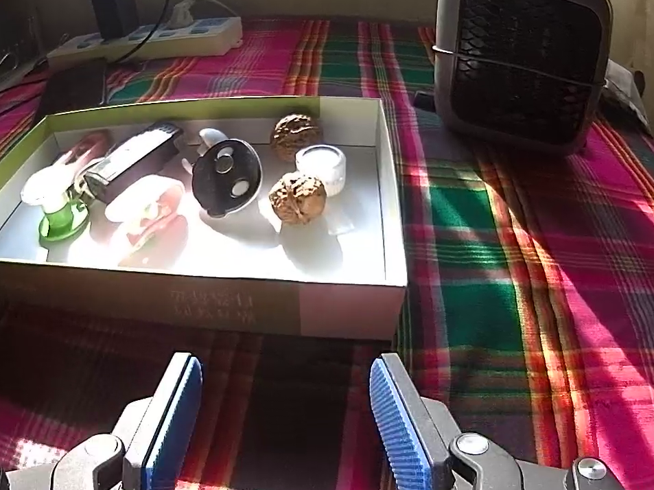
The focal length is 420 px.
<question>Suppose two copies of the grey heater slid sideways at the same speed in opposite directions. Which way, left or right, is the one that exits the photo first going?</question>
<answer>right</answer>
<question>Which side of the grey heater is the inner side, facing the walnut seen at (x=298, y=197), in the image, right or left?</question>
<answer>left</answer>
